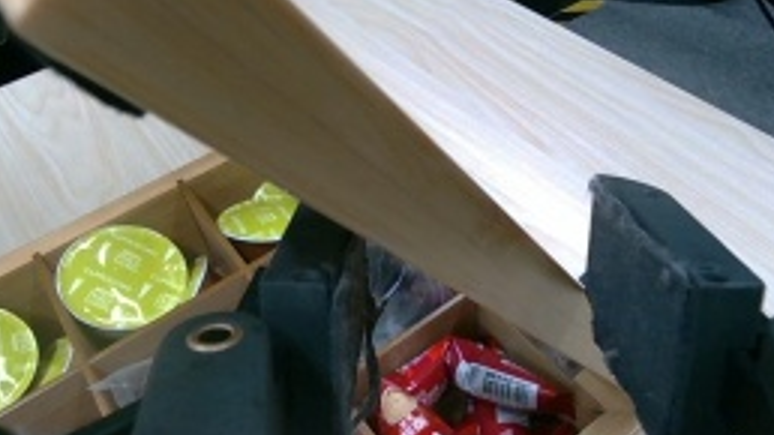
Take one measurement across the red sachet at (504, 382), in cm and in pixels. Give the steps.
Real size ≈ 5.1 cm
Edge pixels: (447, 354), (571, 416)
Apparent size = √((571 − 447)² + (416 − 354)²) = 139 px
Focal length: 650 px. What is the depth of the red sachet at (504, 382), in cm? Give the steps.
Depth = focal length × real size ÷ apparent size = 650 × 5.1 ÷ 139 = 23.8 cm
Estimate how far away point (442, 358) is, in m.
0.250
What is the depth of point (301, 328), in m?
0.071
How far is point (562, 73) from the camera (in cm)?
48.3
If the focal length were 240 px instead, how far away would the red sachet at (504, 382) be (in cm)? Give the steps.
Depth = focal length × real size ÷ apparent size = 240 × 5.1 ÷ 139 = 8.8 cm
